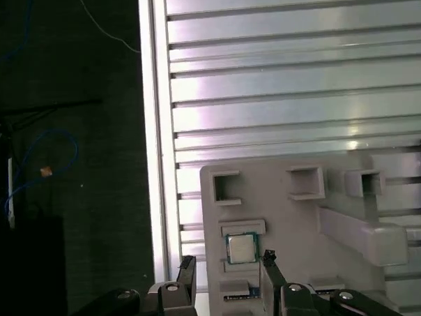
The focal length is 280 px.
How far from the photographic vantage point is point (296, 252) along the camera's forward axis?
0.342 meters

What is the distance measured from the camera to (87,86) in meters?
1.264

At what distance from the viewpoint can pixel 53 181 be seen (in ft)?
4.082

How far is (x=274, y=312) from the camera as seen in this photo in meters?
0.118

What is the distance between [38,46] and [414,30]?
57.96 inches

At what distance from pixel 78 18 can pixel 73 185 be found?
78.4cm

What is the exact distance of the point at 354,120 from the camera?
0.355 metres

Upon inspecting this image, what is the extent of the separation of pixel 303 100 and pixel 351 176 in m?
0.112

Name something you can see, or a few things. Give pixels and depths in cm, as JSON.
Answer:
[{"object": "tray", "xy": [296, 218], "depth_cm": 34.4}, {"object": "cpu", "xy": [241, 247], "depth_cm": 33.2}]

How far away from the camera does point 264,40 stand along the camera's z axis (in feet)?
1.202

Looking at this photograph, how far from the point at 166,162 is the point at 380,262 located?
256mm

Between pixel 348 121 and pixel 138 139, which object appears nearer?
pixel 348 121

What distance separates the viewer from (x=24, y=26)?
4.281 feet

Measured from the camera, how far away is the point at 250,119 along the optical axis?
1.184 feet

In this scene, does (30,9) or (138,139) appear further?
(30,9)

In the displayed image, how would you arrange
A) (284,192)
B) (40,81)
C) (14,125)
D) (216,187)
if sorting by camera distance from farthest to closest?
(40,81) → (14,125) → (284,192) → (216,187)

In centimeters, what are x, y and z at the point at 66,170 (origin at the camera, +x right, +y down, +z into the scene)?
(-65.1, 5.3, 124.4)

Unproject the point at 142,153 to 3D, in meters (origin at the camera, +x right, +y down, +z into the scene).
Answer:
(-0.297, -0.022, 1.223)
